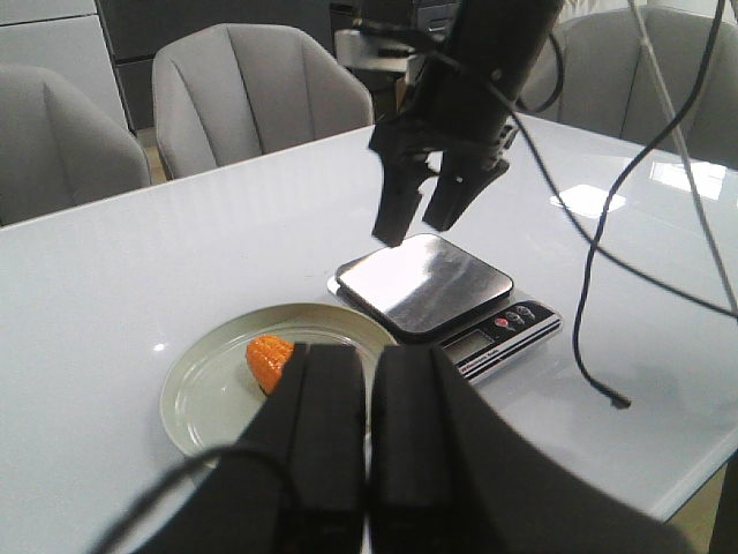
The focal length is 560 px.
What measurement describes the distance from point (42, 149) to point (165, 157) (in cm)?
20.8

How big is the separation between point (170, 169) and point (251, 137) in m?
0.23

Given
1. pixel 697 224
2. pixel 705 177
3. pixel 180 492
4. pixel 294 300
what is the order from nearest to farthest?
1. pixel 180 492
2. pixel 294 300
3. pixel 697 224
4. pixel 705 177

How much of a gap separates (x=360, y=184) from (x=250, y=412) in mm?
475

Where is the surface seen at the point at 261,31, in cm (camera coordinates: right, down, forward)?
(-24.1, -48.5, 125.7)

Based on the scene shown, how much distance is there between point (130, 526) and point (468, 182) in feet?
1.07

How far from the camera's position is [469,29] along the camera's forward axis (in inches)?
13.00

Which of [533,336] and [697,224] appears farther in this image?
[697,224]

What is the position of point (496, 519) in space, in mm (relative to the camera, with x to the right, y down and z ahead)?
(14, 29, 61)

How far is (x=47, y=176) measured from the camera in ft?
3.41

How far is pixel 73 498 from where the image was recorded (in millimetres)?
408

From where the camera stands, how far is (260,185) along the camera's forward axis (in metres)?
0.88

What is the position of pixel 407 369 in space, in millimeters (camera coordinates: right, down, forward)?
(7, 22, 103)

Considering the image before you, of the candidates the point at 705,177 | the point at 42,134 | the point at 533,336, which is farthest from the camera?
the point at 42,134

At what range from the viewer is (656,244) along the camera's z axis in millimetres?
669

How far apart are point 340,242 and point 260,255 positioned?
0.329 ft

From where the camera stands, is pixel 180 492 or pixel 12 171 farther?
pixel 12 171

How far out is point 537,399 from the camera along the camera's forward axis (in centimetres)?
46.8

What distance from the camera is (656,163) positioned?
0.87m

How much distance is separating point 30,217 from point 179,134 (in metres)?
0.31

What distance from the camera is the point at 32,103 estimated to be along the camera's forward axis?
1.01 metres

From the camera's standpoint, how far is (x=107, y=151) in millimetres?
1034

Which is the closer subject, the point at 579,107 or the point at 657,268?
the point at 657,268
